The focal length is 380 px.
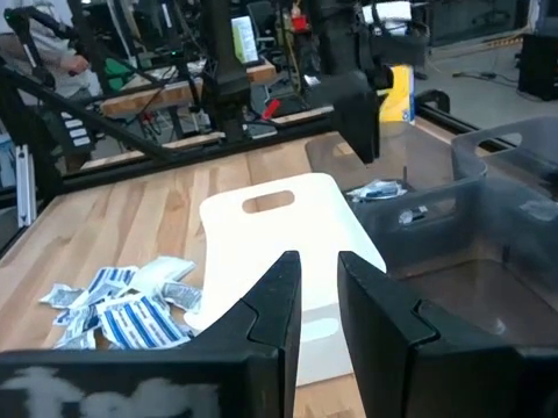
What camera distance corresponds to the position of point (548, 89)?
2.94 metres

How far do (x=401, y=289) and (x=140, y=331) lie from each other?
0.31 m

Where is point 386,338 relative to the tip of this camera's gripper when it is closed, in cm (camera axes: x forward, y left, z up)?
(-3.7, -0.6, -0.7)

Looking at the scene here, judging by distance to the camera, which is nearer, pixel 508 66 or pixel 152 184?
pixel 152 184

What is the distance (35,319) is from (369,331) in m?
0.45

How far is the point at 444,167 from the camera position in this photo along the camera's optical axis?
0.42 m

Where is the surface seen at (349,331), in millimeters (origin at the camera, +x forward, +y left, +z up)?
(96, -18, -31)

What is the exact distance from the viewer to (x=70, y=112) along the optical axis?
0.69 m

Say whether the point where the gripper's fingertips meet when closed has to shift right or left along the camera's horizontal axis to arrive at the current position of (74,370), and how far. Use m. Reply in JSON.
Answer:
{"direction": "left", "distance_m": 0.032}

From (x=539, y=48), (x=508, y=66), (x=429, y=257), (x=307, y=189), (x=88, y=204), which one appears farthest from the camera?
(x=508, y=66)

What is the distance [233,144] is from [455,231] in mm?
502

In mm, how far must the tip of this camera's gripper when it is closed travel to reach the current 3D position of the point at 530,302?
279

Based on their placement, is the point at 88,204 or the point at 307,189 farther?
the point at 88,204

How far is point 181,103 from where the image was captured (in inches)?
69.02

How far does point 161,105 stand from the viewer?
5.769ft

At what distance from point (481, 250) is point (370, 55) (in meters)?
0.22

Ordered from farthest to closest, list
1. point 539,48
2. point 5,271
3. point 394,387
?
point 539,48, point 5,271, point 394,387

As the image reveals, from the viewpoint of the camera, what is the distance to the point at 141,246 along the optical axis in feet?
1.68

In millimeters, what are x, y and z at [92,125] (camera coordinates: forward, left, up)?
(713, 349, 156)

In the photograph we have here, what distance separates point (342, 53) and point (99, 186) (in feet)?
1.88

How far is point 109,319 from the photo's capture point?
0.36 m

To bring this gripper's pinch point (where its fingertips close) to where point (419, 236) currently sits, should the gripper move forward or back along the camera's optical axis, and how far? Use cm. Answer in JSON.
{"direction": "forward", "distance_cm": 23.0}

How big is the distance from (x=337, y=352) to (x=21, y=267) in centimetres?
47.3

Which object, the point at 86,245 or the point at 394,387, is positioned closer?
the point at 394,387

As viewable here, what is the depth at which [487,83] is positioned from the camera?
3.58 m

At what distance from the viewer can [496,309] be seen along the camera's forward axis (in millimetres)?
302

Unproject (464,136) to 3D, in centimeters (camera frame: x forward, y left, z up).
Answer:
(40.8, -20.6, 8.1)
